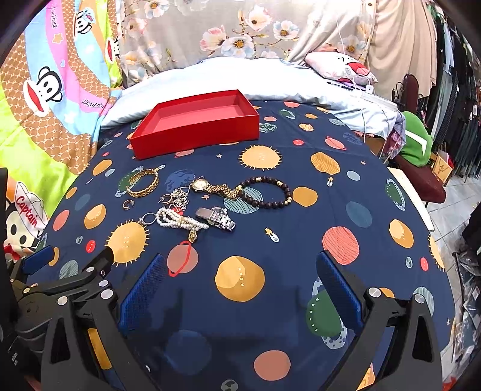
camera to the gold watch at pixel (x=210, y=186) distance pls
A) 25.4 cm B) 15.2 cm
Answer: A
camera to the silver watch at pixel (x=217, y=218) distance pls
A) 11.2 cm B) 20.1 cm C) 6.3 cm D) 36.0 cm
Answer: B
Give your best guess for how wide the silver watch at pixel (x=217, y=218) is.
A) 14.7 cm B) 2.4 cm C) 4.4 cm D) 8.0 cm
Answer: B
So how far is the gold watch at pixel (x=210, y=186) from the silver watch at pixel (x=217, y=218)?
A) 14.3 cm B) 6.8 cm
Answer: B
